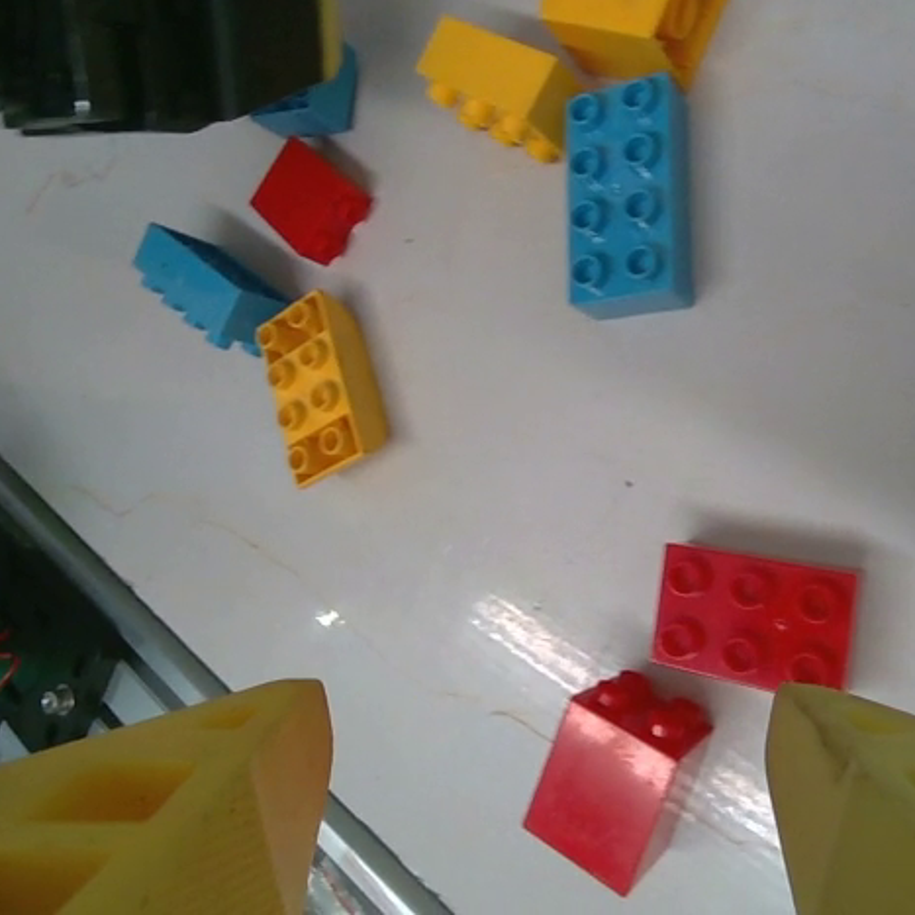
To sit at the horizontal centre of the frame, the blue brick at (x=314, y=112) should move right.
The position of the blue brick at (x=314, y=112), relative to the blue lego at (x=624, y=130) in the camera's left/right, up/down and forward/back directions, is 0.11 m to the left, 0.03 m up and 0.06 m forward.
